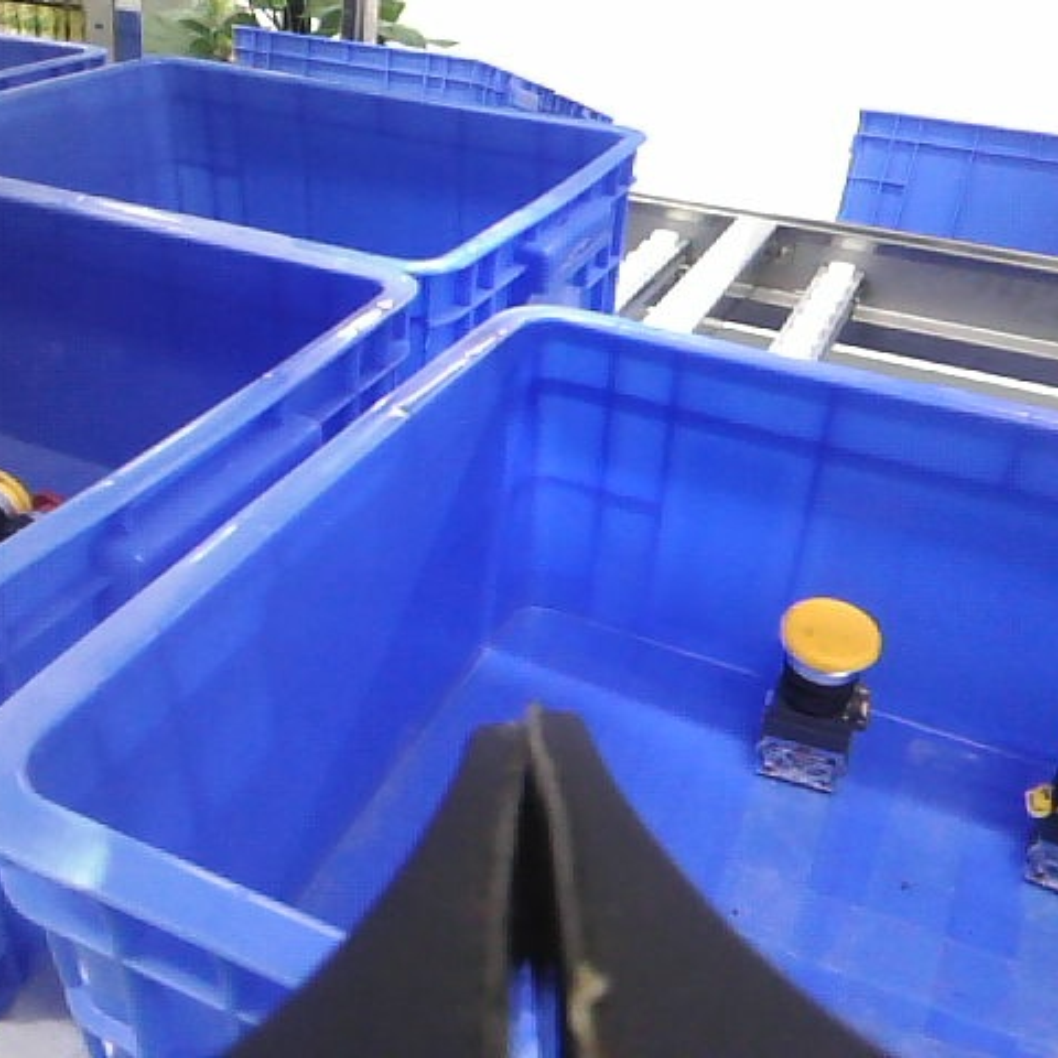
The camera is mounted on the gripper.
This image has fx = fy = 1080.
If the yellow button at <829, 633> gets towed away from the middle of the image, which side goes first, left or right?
Right
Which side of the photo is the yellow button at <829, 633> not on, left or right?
Left
